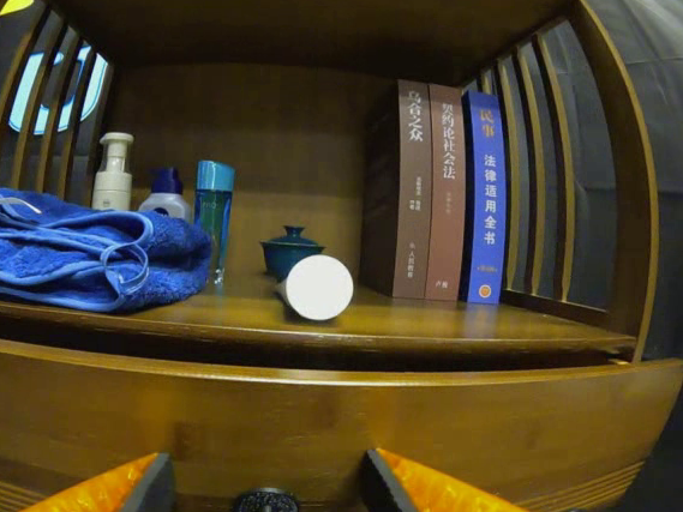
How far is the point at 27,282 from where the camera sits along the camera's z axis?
158 millimetres

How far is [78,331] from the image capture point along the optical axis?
6.30 inches

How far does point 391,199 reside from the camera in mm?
408

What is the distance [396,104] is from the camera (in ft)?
1.287

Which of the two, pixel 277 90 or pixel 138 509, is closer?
pixel 138 509

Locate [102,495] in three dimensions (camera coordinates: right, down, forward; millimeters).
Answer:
(-70, 83, 81)

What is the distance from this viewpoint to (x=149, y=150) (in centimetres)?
48.3

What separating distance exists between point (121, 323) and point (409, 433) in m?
0.142

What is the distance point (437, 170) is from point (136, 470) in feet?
1.252

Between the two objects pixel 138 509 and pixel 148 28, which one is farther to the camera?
pixel 148 28

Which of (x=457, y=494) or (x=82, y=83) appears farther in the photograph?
(x=82, y=83)

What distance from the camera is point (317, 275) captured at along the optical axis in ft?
0.672

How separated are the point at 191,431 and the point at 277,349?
62 millimetres

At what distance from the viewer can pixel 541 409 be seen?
15.3cm

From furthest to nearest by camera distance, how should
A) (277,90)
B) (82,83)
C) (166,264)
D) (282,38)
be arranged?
(277,90) → (282,38) → (82,83) → (166,264)

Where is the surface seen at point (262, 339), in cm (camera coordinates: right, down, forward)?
(-3.5, 4.3, 17.1)

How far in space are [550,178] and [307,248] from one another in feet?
0.954

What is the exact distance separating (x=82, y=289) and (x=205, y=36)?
437 millimetres

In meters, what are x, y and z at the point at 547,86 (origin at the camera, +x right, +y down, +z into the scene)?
(0.228, -0.211, 0.340)

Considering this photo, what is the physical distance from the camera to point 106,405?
116mm

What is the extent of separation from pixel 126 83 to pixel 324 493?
24.40 inches

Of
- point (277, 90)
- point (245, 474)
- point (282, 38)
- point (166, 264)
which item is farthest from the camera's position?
point (277, 90)

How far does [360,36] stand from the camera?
1.424ft
